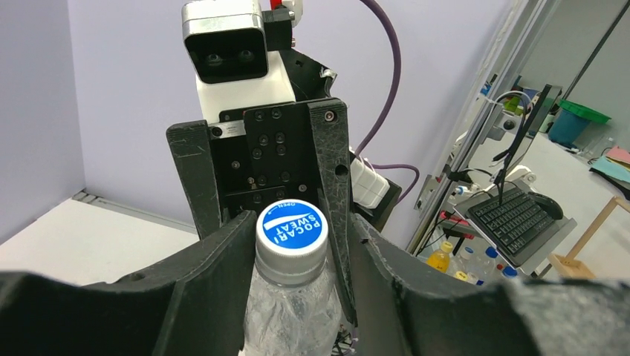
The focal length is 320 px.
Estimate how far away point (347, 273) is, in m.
0.164
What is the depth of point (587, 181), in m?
2.325
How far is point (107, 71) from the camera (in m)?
0.835
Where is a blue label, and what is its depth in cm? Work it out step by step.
Location: (292, 222)
Edge pixels: (263, 225), (321, 225)
Size in the image = 321 − 263 = 58 px
Actual size ≈ 2.3 cm
Depth = focal length × actual size / size in the image = 320 × 2.3 / 58 = 12.7 cm
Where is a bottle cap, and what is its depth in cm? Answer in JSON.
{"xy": [447, 246], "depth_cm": 86.6}
